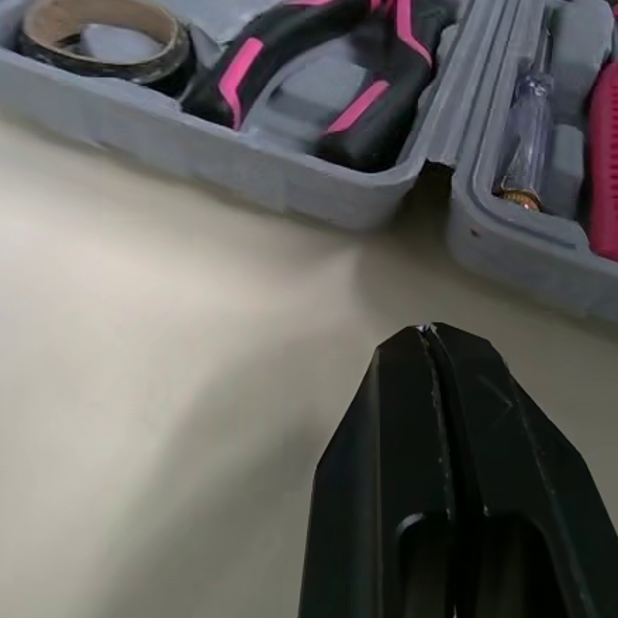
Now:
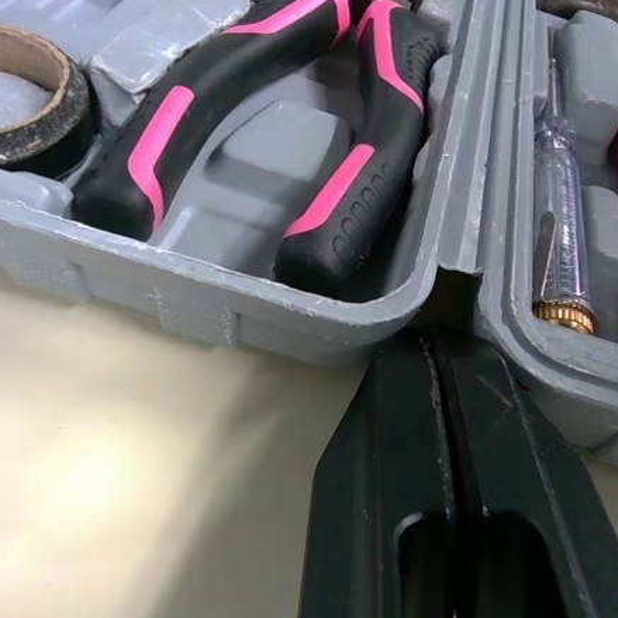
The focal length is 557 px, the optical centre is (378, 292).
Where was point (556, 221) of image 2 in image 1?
[522, 141]
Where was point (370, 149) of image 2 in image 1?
[387, 84]
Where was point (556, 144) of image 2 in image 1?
[537, 92]
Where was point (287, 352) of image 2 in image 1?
[321, 213]
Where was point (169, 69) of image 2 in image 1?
[245, 28]
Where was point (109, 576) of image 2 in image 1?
[204, 329]
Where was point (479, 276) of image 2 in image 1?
[454, 167]
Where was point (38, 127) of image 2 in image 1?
[160, 62]
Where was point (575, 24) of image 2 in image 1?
[569, 3]
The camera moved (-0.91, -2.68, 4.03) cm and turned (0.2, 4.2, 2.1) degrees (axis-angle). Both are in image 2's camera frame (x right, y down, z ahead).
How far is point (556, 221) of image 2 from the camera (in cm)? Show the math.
Match in image 1: (522, 141)
Lens distortion: small
With the camera's turn undone = (522, 141) rotated by (-0.2, -4.2, -2.1) degrees = (474, 141)
Parallax in x = 474 - 556 = -82 px
Pixels from centre = 474 - 378 = 96 px
Depth = (focal length * move right - pixels from centre * move ahead) / parallax = (557 * (-0.91) - 96 * 4.03) / (-82) = (-506.87 - 386.88) / (-82) = -893.75 / (-82) = 10.9 cm
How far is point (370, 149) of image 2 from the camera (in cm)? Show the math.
Match in image 1: (387, 84)
Lens distortion: small
With the camera's turn undone = (387, 84) rotated by (-0.2, -4.2, -2.1) degrees = (339, 86)
Parallax in y = 86 - 149 = -63 px
Pixels from centre = 86 - 292 = -206 px
Depth = (focal length * move down - pixels from centre * move ahead) / parallax = (557 * (-2.68) - (-206) * 4.03) / (-63) = (-1492.76 - (-830.18)) / (-63) = -662.58 / (-63) = 10.5 cm
